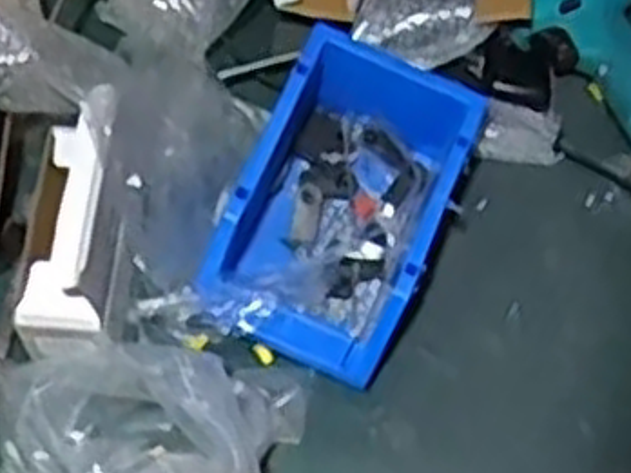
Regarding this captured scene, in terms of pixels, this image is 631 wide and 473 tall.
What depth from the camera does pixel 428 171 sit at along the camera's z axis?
0.785 m

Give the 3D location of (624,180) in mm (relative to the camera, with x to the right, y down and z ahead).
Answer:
(198, -36, 783)

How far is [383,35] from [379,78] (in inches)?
2.23

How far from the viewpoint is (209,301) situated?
67.7cm

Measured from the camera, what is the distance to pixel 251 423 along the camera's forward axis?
0.660m

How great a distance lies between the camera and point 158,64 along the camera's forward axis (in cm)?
75.3

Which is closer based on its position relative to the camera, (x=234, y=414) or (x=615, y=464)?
(x=234, y=414)

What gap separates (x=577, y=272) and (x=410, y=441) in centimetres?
15.3

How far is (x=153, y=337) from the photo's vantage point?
2.172ft

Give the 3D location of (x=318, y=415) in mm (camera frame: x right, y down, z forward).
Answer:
(2, 104, 717)

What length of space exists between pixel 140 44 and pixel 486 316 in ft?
0.878

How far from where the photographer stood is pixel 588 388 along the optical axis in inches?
28.60

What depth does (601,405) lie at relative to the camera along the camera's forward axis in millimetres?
723

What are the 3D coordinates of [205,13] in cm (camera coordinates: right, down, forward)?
(-7.1, -14.5, 80.0)

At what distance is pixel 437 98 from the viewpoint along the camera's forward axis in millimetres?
736

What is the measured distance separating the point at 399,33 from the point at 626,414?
0.907ft

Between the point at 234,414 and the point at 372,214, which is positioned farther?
the point at 372,214

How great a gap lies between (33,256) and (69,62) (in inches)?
4.50

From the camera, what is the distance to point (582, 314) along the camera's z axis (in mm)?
750

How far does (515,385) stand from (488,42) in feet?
0.746
